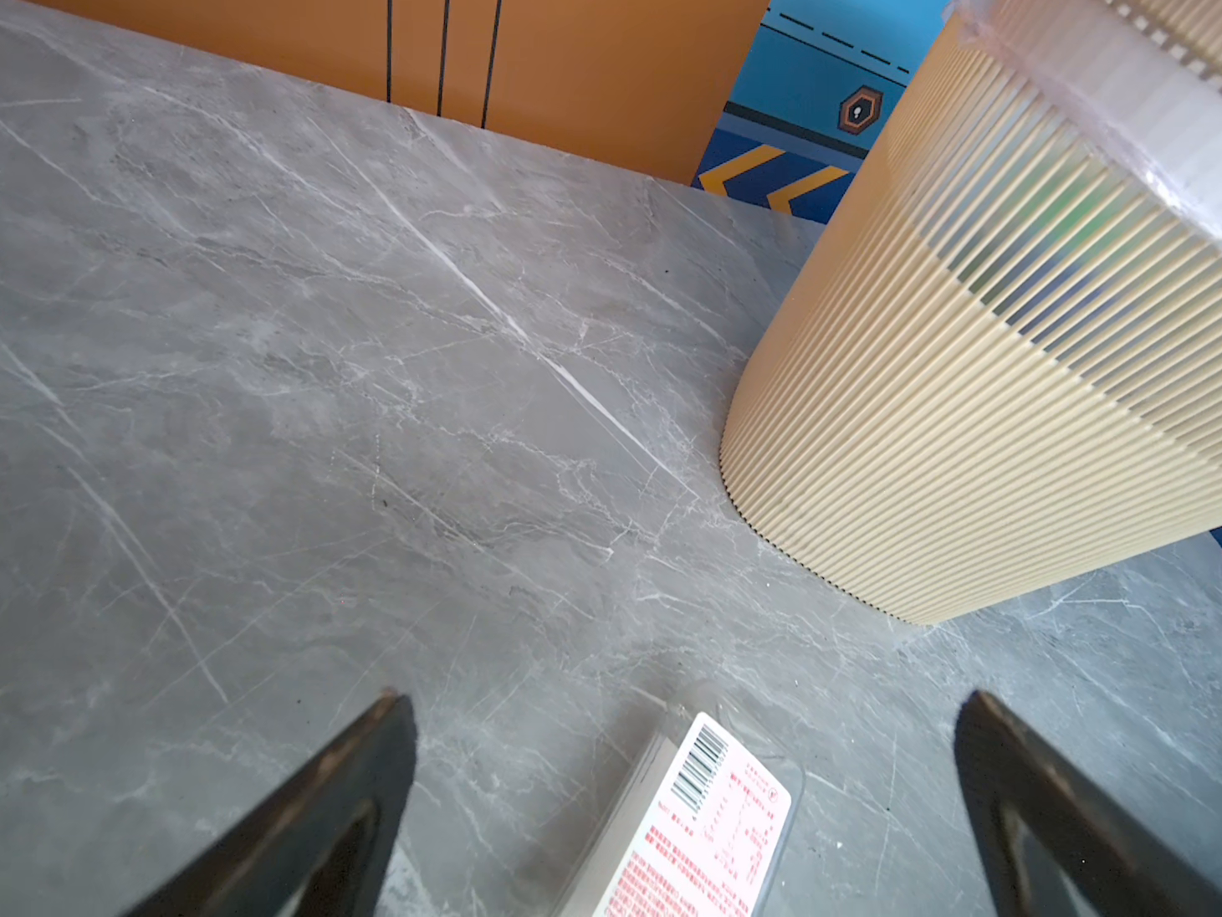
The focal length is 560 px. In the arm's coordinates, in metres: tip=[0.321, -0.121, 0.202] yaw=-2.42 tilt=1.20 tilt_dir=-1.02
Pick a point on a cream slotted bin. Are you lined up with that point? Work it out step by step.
Cream slotted bin: pixel (1039, 385)
Where the gripper would land, going straight down: (494, 837)
Offset right in the picture: about 0.146 m
Offset up in the picture: about 0.121 m
Picture right, in the arm's axes = (cos(yaw), sin(yaw)) = (cos(-2.42), sin(-2.42)) = (-0.751, -0.661)
Picture up, in the arm's axes = (-sin(yaw), cos(yaw)) = (0.661, -0.751)
Move = offset right * picture right + offset up * picture up = 0.146 * (-0.751, -0.661) + 0.121 * (0.661, -0.751) = (-0.030, -0.187) m
Target = tip + move = (0.321, -0.121) + (-0.030, -0.187) = (0.291, -0.308) m
Distance to move = sqrt((-0.030)^2 + (-0.187)^2) = 0.189 m
Lined up (within 0.02 m)? 0.189 >= 0.02, so no
